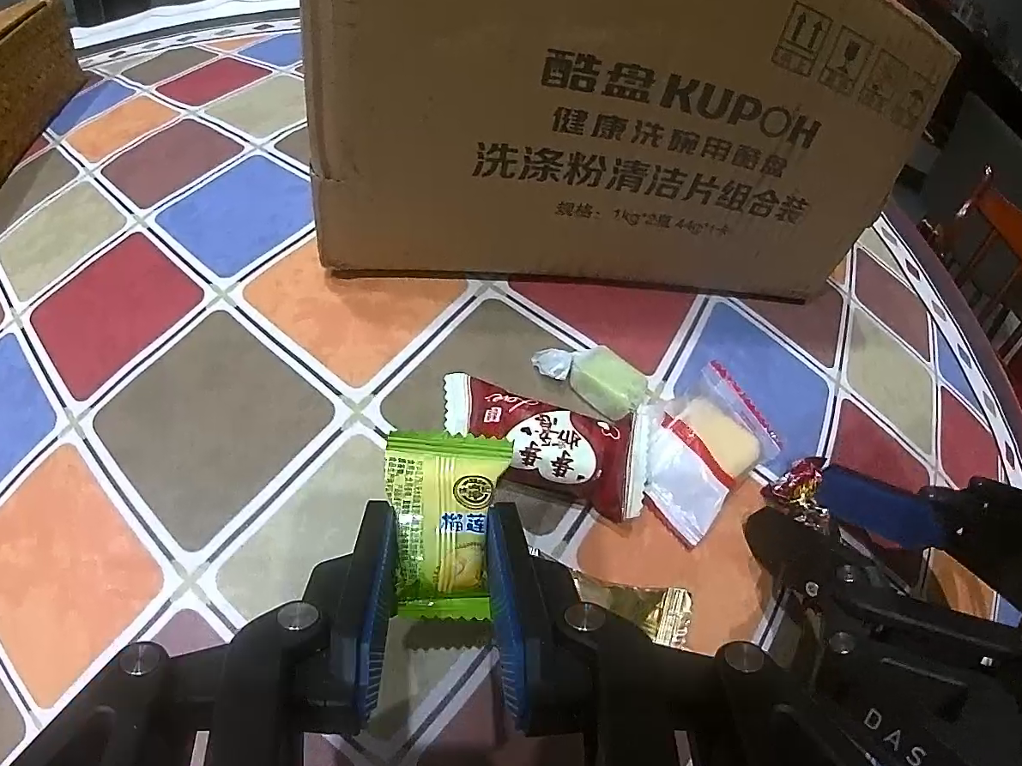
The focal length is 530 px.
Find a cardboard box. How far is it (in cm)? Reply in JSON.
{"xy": [563, 69], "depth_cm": 12.6}
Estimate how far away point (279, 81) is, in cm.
30.0
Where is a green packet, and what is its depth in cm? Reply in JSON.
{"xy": [438, 480], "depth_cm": 12.1}
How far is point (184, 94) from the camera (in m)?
0.29
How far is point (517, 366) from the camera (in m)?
0.18
